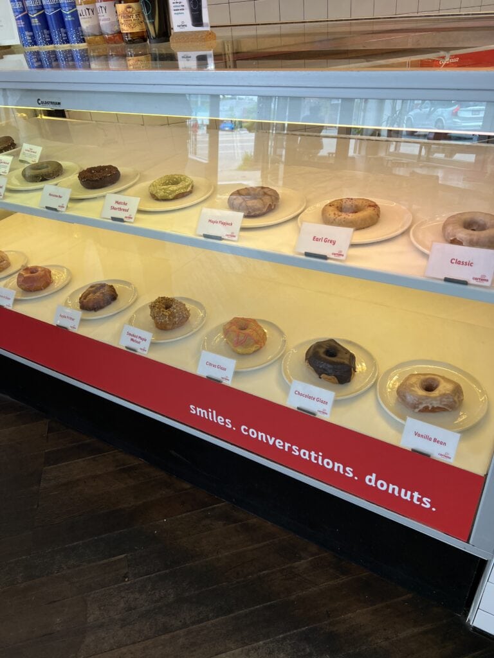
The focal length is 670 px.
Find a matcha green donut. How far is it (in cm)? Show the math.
Location: (171, 187)
Opposite edges: (149, 191), (193, 182)
Span in pixels = sqrt((193 - 149)**2 + (191 - 182)**2) = 45 px
Real span ~ 7.7 cm
Depth = focal length * real span / span in pixels = 670 * 7.7 / 45 = 114.6 cm
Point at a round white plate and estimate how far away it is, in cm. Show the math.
Location: (369, 234)
Opposite edges: (300, 217), (409, 223)
Span in pixels = sqrt((409 - 300)**2 + (223 - 217)**2) = 109 px
Real span ~ 16.4 cm
Depth = focal length * real span / span in pixels = 670 * 16.4 / 109 = 100.8 cm
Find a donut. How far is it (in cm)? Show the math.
Location: (429, 392)
Opposite edges: (396, 389), (462, 396)
Span in pixels = sqrt((462 - 396)**2 + (396 - 389)**2) = 66 px
Real span ~ 10.3 cm
Depth = focal length * real span / span in pixels = 670 * 10.3 / 66 = 104.6 cm
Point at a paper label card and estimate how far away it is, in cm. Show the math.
Location: (430, 439)
Opposite edges: (404, 429), (456, 448)
Span in pixels = sqrt((456 - 404)**2 + (448 - 429)**2) = 55 px
Real span ~ 8.3 cm
Depth = focal length * real span / span in pixels = 670 * 8.3 / 55 = 101.1 cm
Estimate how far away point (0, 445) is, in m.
1.56
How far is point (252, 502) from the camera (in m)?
1.34
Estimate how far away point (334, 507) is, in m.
1.22
